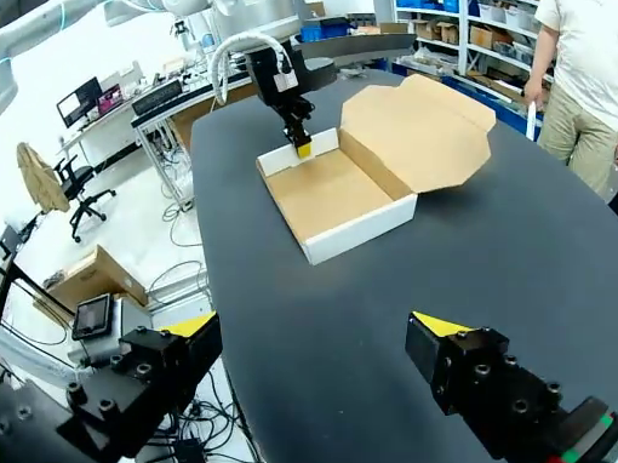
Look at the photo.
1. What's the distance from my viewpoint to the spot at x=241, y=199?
about 15in
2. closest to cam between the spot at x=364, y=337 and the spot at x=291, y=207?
the spot at x=364, y=337
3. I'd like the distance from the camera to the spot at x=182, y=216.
about 63in
